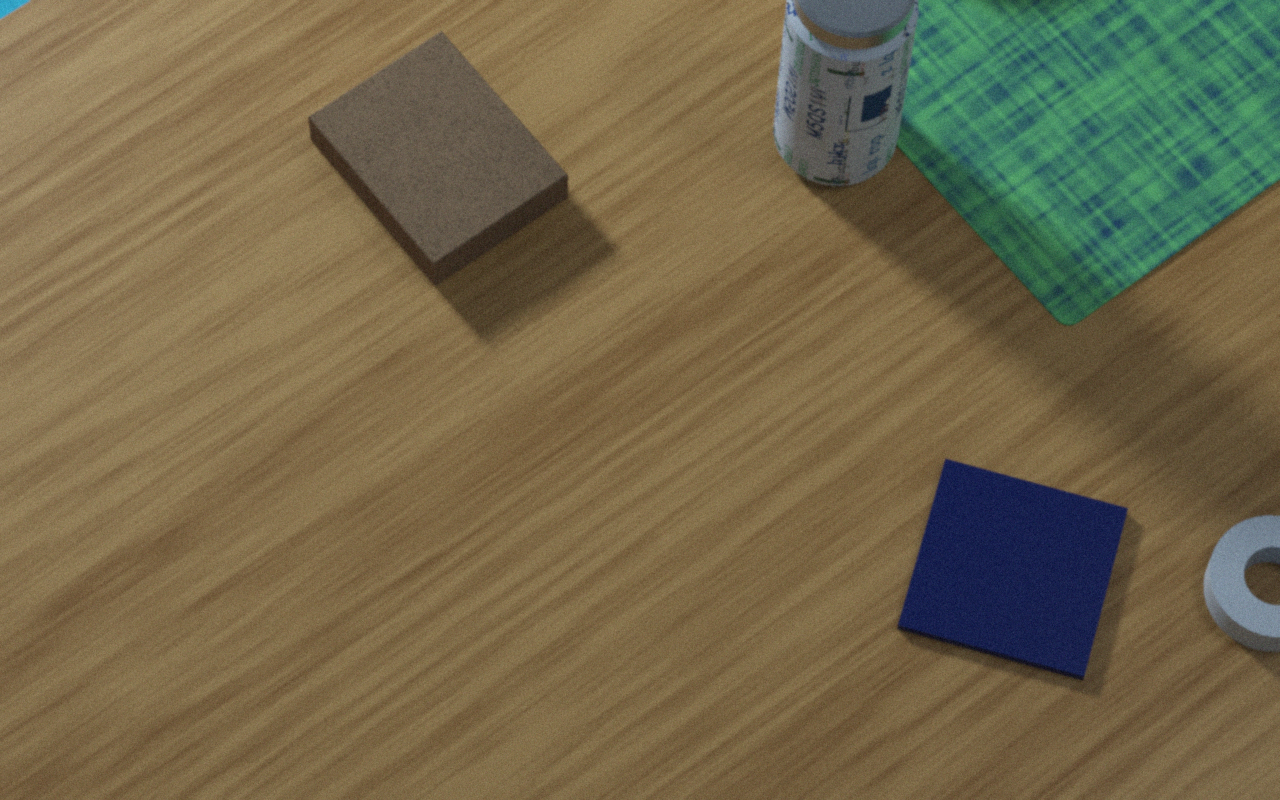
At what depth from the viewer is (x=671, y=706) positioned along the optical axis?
1.92m

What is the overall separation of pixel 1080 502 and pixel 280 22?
0.50 meters

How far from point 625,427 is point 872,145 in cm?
19.6

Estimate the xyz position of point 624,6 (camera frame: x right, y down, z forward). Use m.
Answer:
(-0.008, -0.213, 2.092)

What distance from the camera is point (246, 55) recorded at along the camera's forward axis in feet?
6.80

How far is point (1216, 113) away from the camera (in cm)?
206.9

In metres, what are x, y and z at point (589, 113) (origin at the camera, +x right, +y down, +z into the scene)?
(-0.027, -0.153, 2.062)

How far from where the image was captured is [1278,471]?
1.98 metres

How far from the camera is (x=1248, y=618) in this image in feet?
6.30

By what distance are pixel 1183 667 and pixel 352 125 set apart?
51.4 centimetres

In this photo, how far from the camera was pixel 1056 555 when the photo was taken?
6.394 feet

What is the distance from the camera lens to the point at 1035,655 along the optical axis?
192.5 cm

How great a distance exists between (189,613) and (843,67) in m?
0.42

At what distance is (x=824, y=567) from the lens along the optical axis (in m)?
1.95

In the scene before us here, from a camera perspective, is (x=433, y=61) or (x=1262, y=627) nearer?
(x=1262, y=627)
